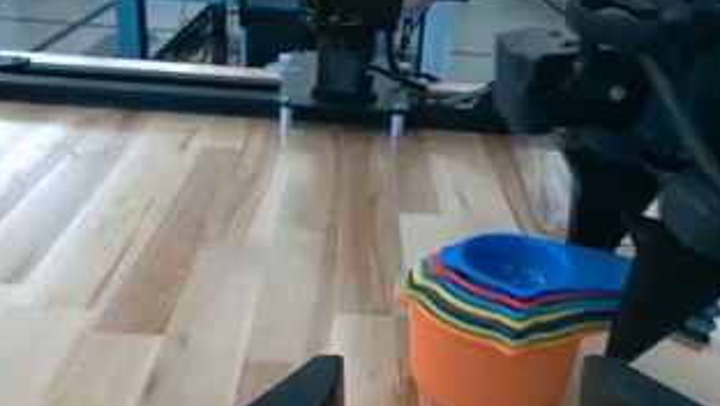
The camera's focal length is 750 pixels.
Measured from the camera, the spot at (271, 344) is 39.9 cm away.
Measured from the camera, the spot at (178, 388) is 36.0 cm away.
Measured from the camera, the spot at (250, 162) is 64.1 cm away.
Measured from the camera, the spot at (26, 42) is 375.5 cm away.
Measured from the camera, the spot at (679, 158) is 26.6 cm away.
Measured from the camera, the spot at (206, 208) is 54.8 cm away.
